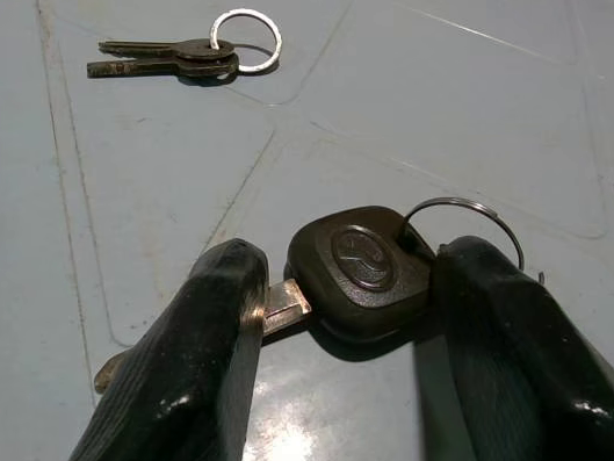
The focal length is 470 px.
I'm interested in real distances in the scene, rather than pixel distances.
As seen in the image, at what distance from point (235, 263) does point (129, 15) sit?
0.439 feet

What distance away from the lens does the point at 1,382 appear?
8.8 cm

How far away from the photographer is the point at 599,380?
0.059 m

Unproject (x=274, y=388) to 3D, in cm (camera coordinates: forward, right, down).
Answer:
(9.4, -0.6, 3.1)

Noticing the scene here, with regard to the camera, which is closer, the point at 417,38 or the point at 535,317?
the point at 535,317

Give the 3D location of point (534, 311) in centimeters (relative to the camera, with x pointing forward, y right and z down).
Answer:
(7.1, 3.5, 1.2)

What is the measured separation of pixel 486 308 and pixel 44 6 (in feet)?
0.625

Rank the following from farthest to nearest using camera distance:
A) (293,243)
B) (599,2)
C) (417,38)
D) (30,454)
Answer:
(599,2) > (417,38) > (293,243) > (30,454)

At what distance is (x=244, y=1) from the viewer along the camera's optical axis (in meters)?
0.201

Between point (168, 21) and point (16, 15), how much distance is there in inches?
2.08

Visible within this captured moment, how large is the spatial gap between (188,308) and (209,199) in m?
0.052

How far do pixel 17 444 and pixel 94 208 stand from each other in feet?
0.185

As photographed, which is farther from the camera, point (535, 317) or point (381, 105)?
point (381, 105)

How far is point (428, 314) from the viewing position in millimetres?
107

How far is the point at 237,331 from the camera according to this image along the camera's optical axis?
0.249 feet

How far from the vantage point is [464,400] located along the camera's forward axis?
92mm

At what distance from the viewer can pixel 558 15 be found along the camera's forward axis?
240mm

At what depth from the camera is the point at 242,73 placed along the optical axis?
0.165 m

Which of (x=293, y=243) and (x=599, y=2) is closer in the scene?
(x=293, y=243)

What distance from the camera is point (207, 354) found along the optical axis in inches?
2.61

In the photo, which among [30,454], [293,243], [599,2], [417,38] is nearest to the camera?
[30,454]

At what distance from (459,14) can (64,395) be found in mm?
223

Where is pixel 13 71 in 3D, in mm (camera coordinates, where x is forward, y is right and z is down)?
(151, -93, -50)
